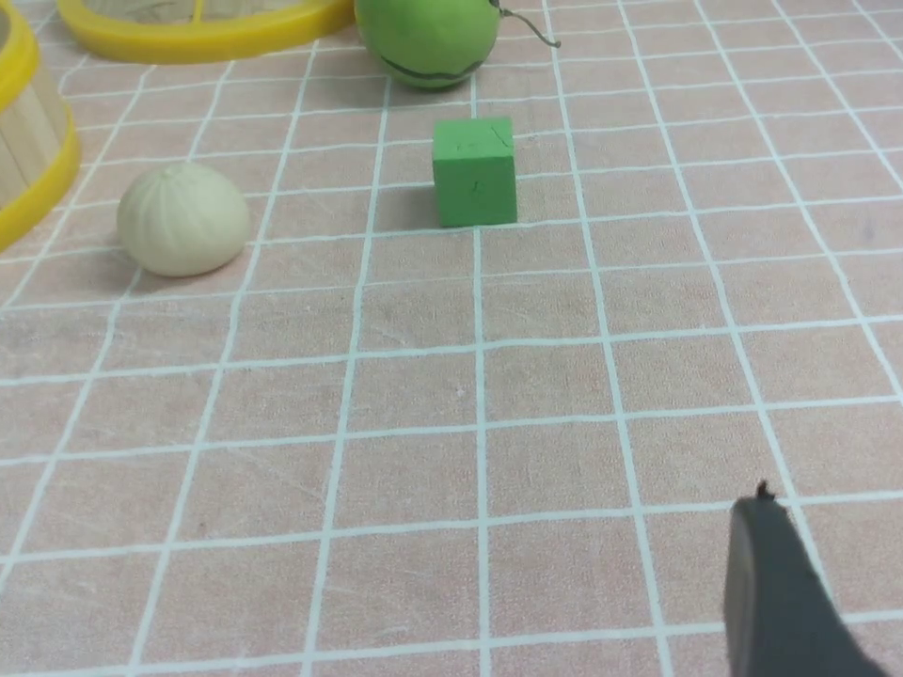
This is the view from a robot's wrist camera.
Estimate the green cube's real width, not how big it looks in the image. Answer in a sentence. The physical width of the green cube comes out to 3.5 cm.
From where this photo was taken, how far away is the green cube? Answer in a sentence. The distance from the camera to the green cube is 36.6 cm.
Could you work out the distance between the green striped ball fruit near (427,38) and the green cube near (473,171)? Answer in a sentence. A string stretched from the green striped ball fruit to the green cube would measure 11.5 cm.
